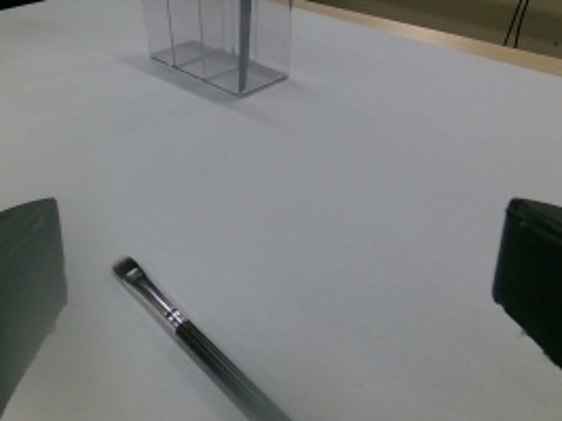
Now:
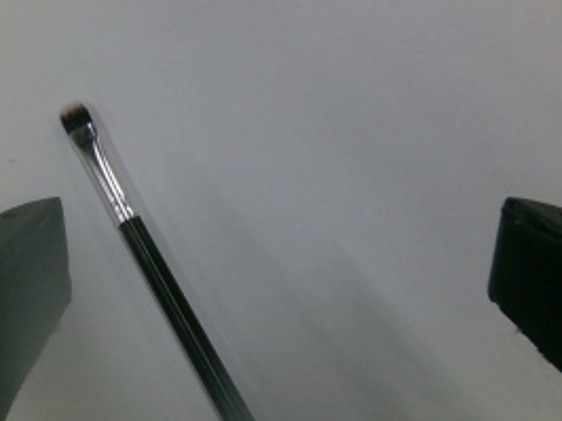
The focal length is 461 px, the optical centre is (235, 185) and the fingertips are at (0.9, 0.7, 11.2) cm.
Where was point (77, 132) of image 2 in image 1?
[126, 275]
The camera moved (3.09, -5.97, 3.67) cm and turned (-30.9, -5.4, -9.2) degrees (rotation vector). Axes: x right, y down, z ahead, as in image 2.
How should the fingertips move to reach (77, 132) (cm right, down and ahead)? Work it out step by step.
Match in image 1: (126, 275)
Lens distortion: small
Corrected for the turn = (126, 275) rotated by (30.9, 5.4, 9.2) degrees = (175, 4)
Parallax in y = 4 - 132 = -128 px
Pixels from centre = 4 - 185 = -181 px
Depth = (focal length × move down - pixels from centre × move ahead) / parallax = (461 × (-5.97) - (-181) × 3.67) / (-128) = (-2752.17 - (-664.27)) / (-128) = -2087.9 / (-128) = 16.3 cm
Right of the camera = (x - centre x) × depth / focal length = (77 - 235) × 16.3 / 461 = -5.6 cm
Down from the camera = (y - centre y) × depth / focal length = (132 - 185) × 16.3 / 461 = -1.9 cm
Offset = (right, down, depth) - fingertips = (-5.6, -1.9, 16.3) - (0.9, 0.7, 11.2) = (-6.5, -2.6, 5.1) cm
Between the fingers? no
